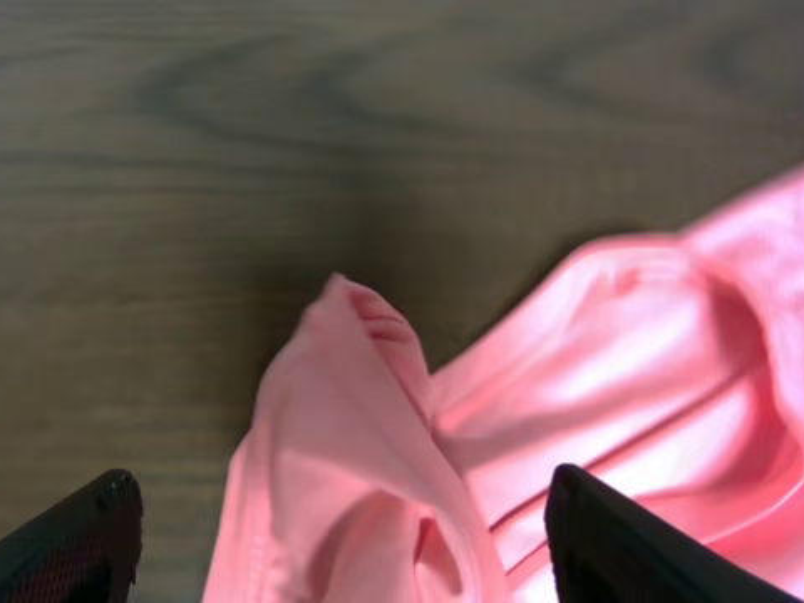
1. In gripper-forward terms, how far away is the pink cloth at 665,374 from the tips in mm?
121 mm
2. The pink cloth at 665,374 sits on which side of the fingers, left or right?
Right
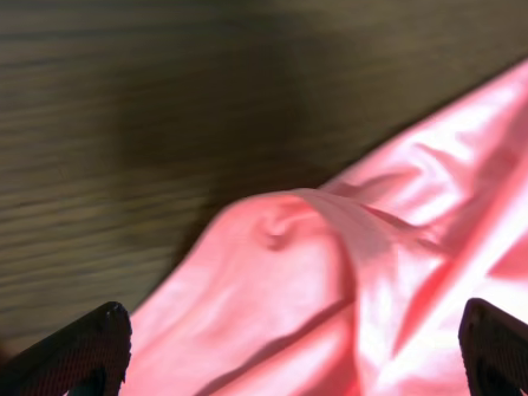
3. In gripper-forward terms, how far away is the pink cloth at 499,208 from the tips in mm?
85 mm
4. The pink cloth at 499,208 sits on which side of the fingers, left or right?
Right
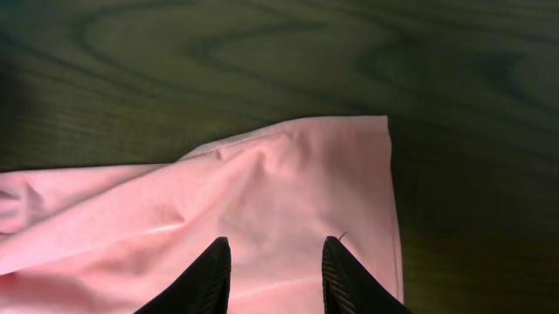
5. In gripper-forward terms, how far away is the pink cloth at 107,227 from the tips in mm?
80 mm
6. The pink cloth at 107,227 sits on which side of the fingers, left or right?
Left
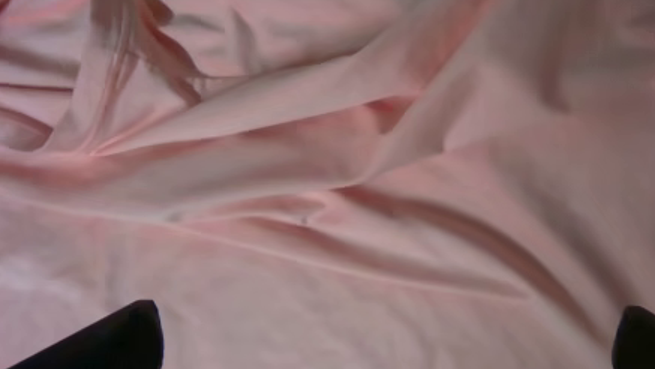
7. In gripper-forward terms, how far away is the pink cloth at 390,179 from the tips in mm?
148 mm
